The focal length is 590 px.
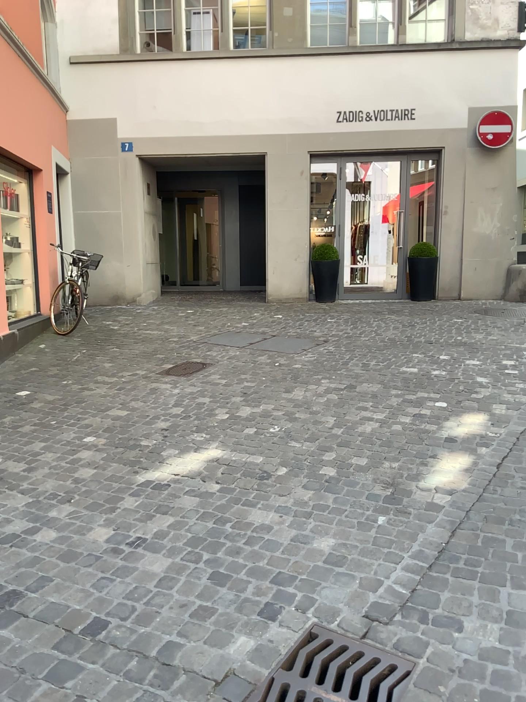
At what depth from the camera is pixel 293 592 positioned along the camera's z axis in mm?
2205

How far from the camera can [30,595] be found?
224 cm

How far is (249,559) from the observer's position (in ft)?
7.96

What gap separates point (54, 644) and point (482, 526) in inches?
71.0

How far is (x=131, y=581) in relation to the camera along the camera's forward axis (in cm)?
229

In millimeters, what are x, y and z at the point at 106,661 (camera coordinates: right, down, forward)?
(-507, 1004, 1885)

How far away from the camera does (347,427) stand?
3.89 metres

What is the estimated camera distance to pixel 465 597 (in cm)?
213

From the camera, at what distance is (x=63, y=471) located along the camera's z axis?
11.0 feet

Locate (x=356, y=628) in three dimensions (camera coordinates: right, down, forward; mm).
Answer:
(316, 958, 2010)

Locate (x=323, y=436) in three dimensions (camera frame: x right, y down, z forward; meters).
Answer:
(0.38, 0.56, 3.75)

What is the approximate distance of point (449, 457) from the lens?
3350 mm

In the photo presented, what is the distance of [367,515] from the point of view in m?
2.73

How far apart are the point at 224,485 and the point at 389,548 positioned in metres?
0.98

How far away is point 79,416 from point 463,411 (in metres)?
2.76

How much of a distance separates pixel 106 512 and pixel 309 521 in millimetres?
983

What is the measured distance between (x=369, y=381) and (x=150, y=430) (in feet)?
6.23

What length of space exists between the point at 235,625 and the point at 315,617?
28 centimetres
